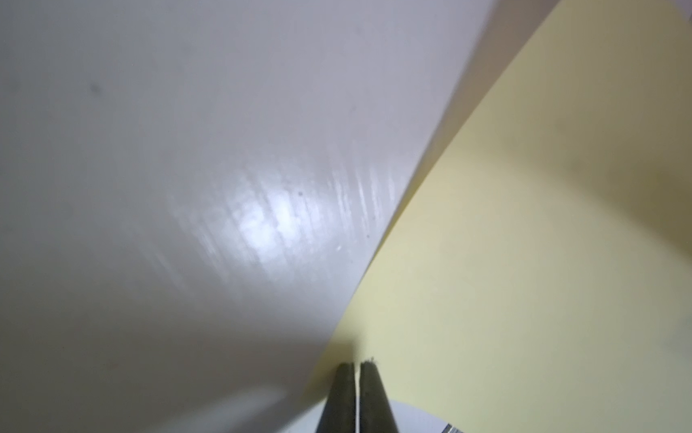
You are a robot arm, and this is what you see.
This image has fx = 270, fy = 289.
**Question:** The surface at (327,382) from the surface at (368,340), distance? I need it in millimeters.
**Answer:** 19 millimeters

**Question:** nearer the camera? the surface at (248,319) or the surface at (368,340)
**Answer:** The surface at (248,319)

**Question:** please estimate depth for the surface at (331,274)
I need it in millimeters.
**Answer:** 74 millimeters

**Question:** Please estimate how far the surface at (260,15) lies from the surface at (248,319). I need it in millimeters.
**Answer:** 55 millimeters

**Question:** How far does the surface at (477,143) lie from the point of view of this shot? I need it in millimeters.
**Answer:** 74 millimeters

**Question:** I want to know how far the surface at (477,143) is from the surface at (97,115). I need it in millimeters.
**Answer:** 79 millimeters

